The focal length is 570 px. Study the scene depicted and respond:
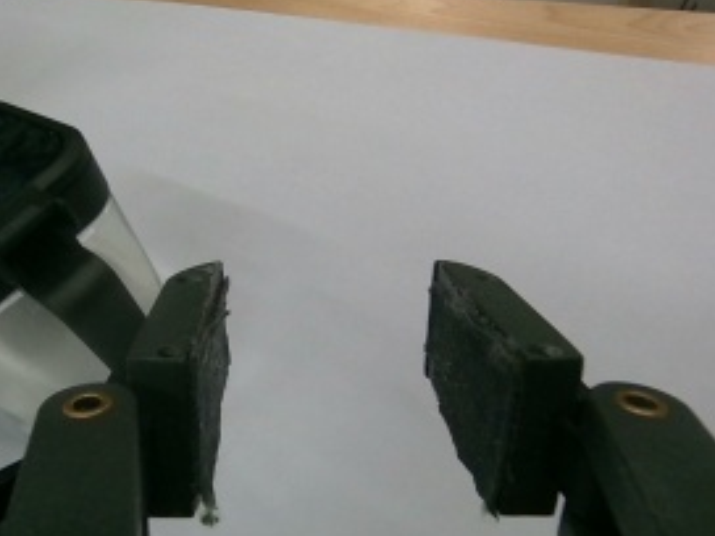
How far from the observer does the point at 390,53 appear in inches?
13.21

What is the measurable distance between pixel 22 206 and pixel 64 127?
0.035 meters

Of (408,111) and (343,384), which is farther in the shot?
(408,111)

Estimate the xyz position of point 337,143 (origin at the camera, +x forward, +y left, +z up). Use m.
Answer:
(0.285, 0.010, 0.062)

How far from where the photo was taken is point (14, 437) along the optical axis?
0.191m

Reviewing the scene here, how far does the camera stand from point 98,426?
6.2cm

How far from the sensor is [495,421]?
7.8 cm

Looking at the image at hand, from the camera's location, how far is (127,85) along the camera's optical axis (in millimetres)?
352

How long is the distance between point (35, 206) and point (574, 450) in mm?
129

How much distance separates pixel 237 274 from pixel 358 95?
0.434ft

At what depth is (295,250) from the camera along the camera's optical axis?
23.8cm

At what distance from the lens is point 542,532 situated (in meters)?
0.159

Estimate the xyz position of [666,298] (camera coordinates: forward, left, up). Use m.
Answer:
(0.205, -0.102, -0.010)

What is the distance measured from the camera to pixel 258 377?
200 mm

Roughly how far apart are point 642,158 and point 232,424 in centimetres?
19.6

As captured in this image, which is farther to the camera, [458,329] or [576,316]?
[576,316]

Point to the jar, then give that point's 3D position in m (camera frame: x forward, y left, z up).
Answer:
(9, 321), at (0.144, 0.095, -0.015)

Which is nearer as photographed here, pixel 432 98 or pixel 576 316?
pixel 576 316
